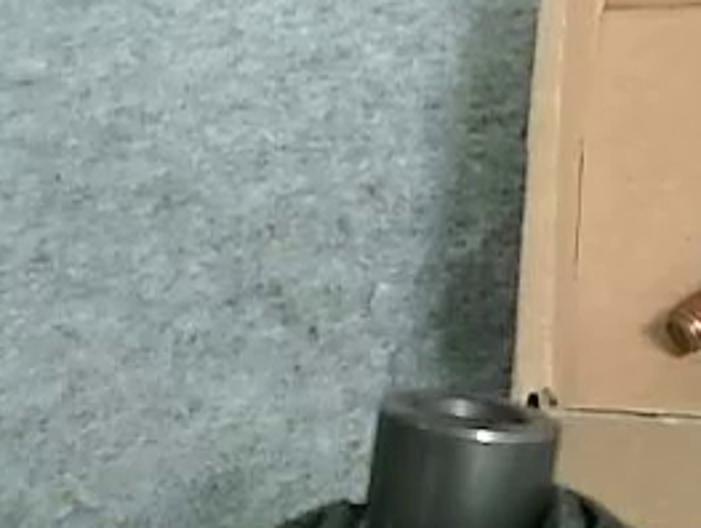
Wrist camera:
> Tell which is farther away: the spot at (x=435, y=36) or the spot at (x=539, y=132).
The spot at (x=435, y=36).
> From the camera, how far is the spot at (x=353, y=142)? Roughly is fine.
29 cm.
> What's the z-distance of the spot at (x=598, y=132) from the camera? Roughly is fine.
27 cm.
